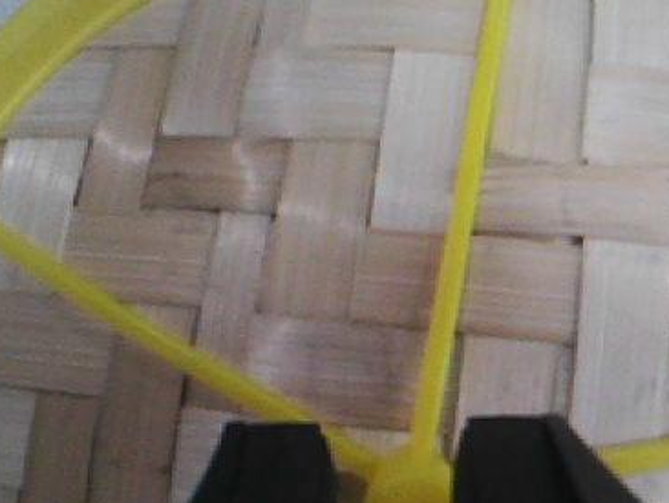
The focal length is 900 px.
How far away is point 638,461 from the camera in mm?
143

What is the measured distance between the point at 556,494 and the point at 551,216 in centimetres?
6.2

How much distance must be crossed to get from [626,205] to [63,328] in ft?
0.32

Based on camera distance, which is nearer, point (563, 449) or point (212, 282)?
point (563, 449)

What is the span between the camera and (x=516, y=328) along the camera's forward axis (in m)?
0.14

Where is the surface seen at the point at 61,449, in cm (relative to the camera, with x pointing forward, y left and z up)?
(15.6, 4.6, -3.3)

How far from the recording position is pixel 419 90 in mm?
154

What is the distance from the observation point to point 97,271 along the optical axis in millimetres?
157

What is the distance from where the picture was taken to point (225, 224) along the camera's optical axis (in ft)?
0.50

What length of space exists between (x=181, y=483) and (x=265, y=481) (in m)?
0.06

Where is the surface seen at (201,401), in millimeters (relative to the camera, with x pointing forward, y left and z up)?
(150, 22, -25)

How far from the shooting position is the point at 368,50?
0.16 meters

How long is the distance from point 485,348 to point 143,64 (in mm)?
79

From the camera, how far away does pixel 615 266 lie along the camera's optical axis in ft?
0.48

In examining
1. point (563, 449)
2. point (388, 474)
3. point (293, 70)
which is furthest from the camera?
point (293, 70)

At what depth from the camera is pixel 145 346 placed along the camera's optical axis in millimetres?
153

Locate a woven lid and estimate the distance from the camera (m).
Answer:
[404,284], 0.146 m

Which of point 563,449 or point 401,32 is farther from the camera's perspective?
point 401,32
